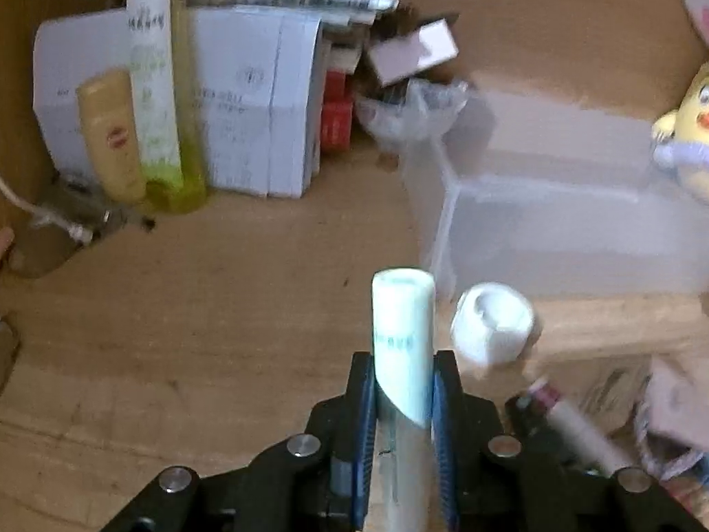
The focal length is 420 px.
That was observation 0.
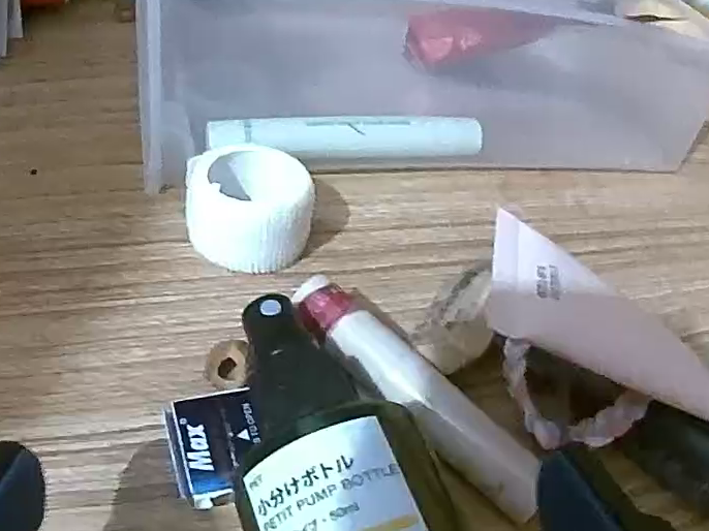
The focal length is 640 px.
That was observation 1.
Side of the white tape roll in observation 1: left.
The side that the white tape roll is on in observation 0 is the right.
